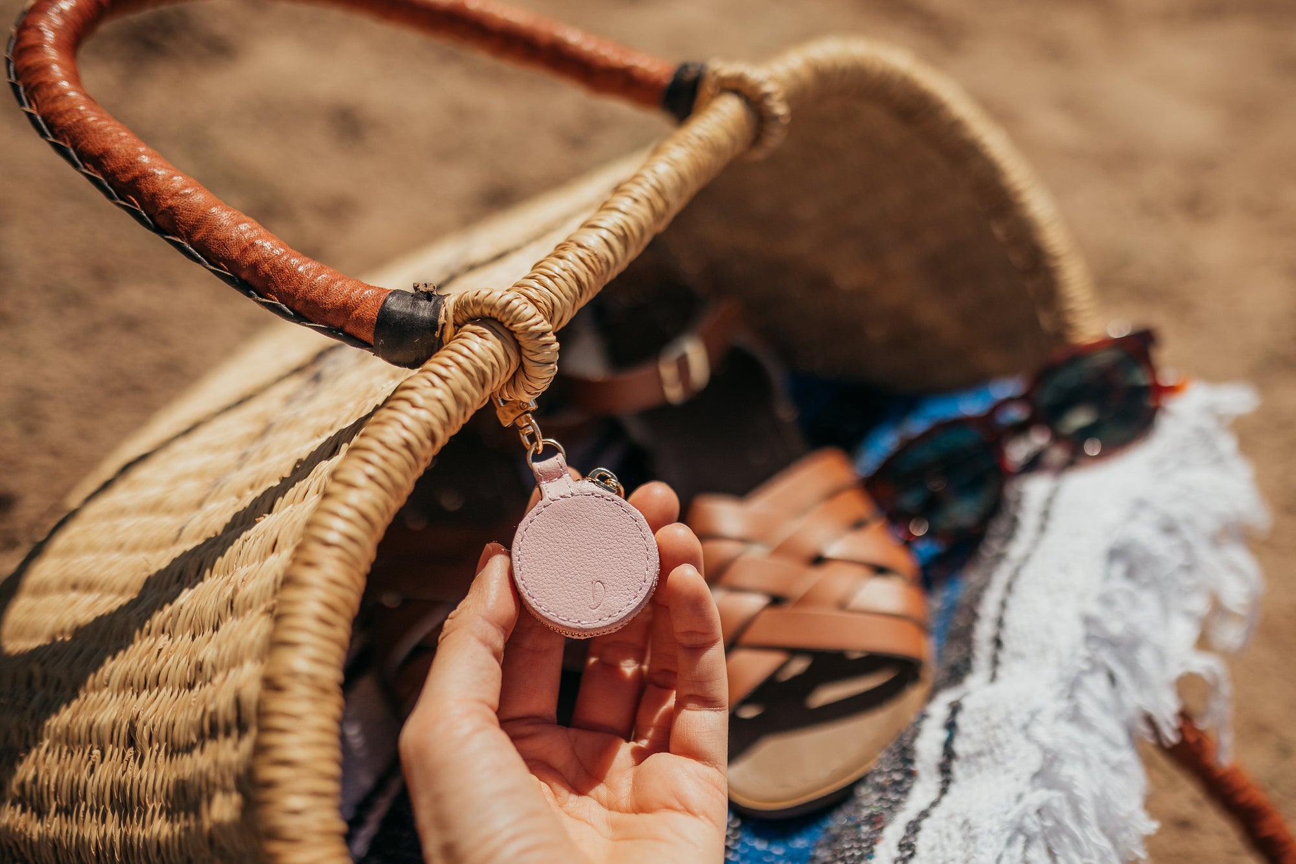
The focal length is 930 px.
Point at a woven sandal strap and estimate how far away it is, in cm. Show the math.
Pixel: (809, 586)
Edge pixels: (702, 553), (925, 602)
Size in pixels = √((925 − 702)² + (602 − 553)²) = 228 px
Actual size ≈ 8.8 cm
Distance from the camera = focal length × actual size / size in pixels = 930 × 8.8 / 228 = 35.9 cm
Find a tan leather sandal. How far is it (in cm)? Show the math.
Pixel: (812, 633)
Edge pixels: (805, 457), (818, 804)
Size in pixels = √((818 − 805)² + (804 − 457)²) = 347 px
Actual size ≈ 13.3 cm
Distance from the camera = focal length × actual size / size in pixels = 930 × 13.3 / 347 = 35.6 cm
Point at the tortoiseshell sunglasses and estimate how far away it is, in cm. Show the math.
Pixel: (1046, 413)
Edge pixels: (882, 509), (1152, 366)
Size in pixels = √((1152 − 882)² + (509 − 366)²) = 306 px
Actual size ≈ 14.1 cm
Distance from the camera = focal length × actual size / size in pixels = 930 × 14.1 / 306 = 42.9 cm
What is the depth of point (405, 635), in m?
0.326
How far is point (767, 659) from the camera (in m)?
0.346
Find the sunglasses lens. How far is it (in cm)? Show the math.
Pixel: (942, 481)
Edge pixels: (882, 500), (998, 465)
Size in pixels = √((998 − 882)² + (500 − 465)²) = 121 px
Actual size ≈ 5.6 cm
Distance from the camera = focal length × actual size / size in pixels = 930 × 5.6 / 121 = 43.0 cm
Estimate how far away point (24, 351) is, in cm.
55.0
